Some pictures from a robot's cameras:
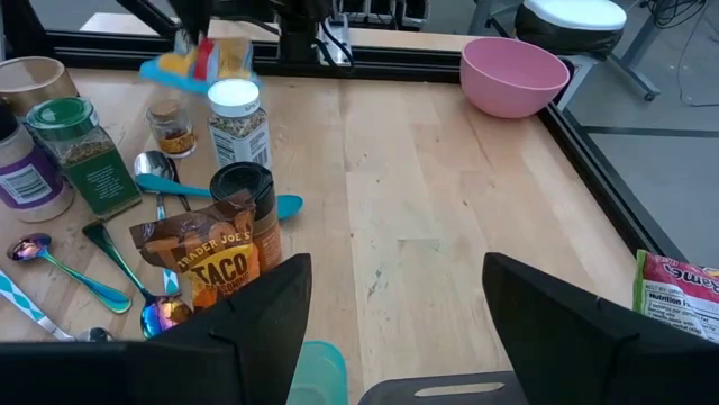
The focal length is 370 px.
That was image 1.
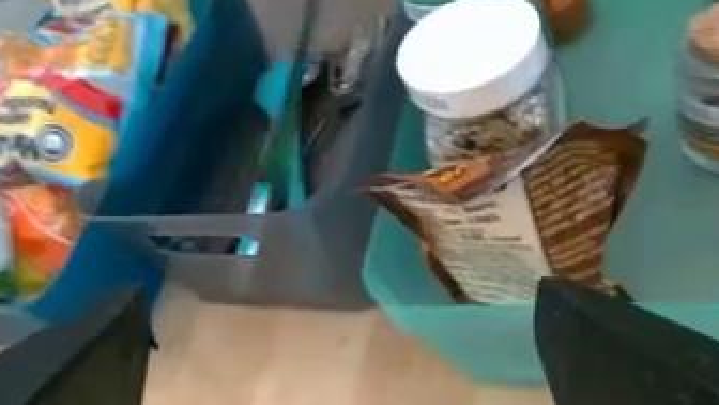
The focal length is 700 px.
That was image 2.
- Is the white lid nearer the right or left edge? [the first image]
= left
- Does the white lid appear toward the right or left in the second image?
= right
